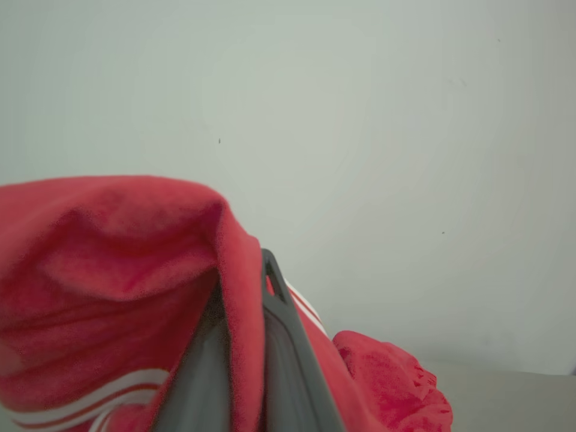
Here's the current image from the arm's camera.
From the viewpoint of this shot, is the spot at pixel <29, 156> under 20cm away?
no
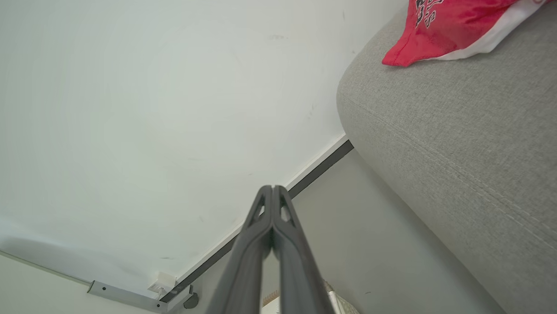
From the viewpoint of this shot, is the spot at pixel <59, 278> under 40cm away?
no
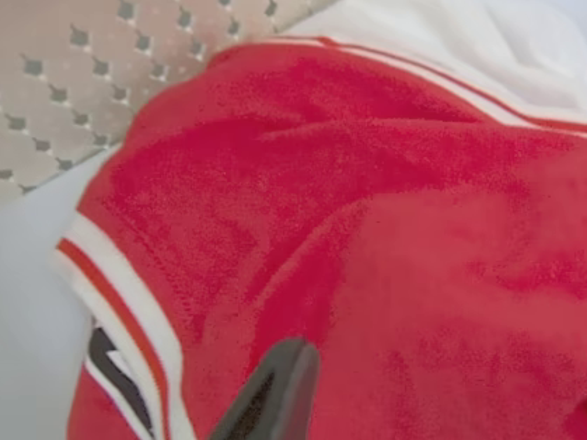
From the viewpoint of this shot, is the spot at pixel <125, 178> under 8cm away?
no
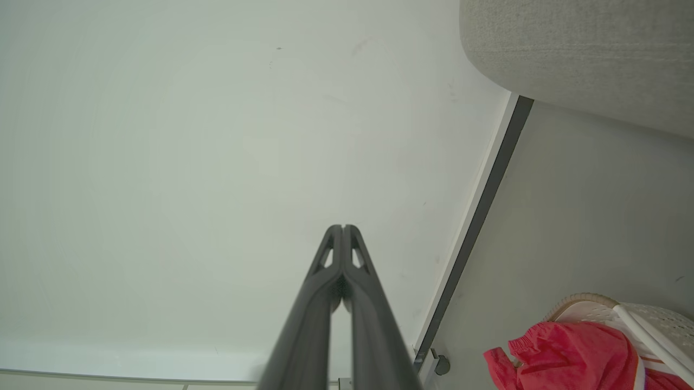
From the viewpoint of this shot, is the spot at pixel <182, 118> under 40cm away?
no
